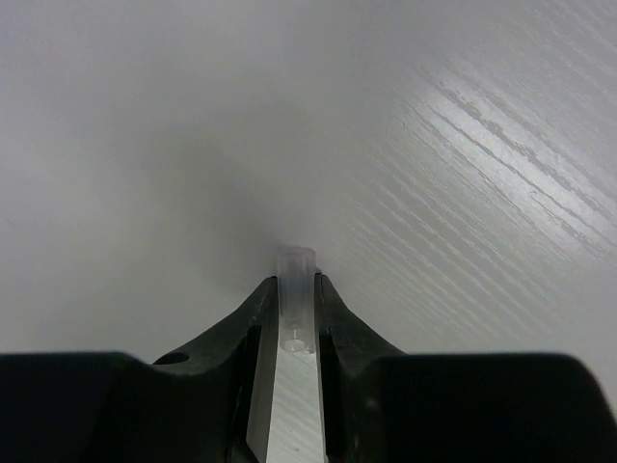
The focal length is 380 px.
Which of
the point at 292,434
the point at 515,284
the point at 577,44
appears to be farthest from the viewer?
the point at 292,434

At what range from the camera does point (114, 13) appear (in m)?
0.130

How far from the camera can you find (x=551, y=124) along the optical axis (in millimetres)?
128

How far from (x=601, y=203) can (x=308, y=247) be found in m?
0.105

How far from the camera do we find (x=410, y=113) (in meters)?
0.130

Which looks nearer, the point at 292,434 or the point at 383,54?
the point at 383,54

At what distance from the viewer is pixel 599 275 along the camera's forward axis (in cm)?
13.9

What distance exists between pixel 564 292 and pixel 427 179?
0.224 feet

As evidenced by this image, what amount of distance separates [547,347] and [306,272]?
0.099 m

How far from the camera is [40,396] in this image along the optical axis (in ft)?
0.104

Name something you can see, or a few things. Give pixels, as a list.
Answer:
- small clear tube [296, 300]

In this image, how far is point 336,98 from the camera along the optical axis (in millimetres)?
131

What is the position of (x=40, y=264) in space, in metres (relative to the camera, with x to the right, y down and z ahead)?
(-0.112, 0.013, 0.156)

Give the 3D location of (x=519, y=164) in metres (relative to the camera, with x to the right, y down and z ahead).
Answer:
(0.073, -0.024, 0.132)

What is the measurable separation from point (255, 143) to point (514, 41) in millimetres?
92

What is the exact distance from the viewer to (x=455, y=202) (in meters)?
0.137

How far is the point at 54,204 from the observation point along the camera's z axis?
14.9 cm

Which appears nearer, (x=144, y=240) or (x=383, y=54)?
(x=383, y=54)
